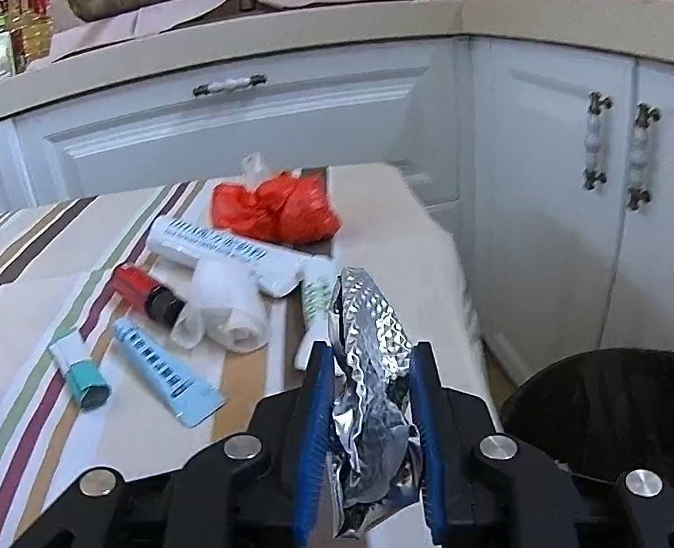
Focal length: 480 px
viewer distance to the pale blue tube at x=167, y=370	22 cm.
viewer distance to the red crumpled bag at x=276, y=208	33 cm.
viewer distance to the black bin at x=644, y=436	41 cm.
